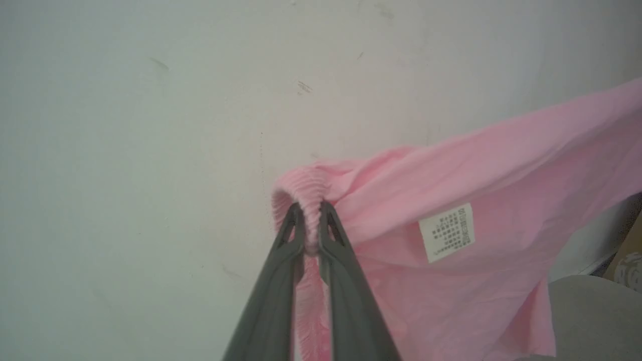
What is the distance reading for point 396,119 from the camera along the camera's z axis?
0.28 meters

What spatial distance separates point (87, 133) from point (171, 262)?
5.74 inches

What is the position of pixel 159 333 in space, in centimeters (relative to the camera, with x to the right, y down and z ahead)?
(-19.3, 19.3, 29.0)

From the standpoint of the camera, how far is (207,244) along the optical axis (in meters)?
0.26

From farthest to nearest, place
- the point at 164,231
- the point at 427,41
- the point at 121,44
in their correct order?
the point at 427,41 > the point at 164,231 > the point at 121,44

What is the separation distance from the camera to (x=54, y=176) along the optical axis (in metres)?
0.20

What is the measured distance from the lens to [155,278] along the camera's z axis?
0.850ft

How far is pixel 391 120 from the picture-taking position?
0.28 meters

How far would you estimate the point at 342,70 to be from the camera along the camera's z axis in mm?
258

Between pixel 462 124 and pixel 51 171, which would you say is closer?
pixel 51 171

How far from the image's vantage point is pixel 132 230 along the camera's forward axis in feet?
0.77

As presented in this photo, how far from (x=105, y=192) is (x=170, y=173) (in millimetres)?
58

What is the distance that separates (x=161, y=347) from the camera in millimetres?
300

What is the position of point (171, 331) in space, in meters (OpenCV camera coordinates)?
(-0.179, 0.192, 0.294)

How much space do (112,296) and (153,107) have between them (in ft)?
0.68

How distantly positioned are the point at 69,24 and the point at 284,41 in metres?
0.17

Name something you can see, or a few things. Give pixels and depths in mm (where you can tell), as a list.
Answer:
- small white label [447, 232]
- garment [477, 165]
- gathered waistband [300, 189]
- pale wall [126, 125]: 208 mm

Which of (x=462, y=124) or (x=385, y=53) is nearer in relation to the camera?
(x=385, y=53)
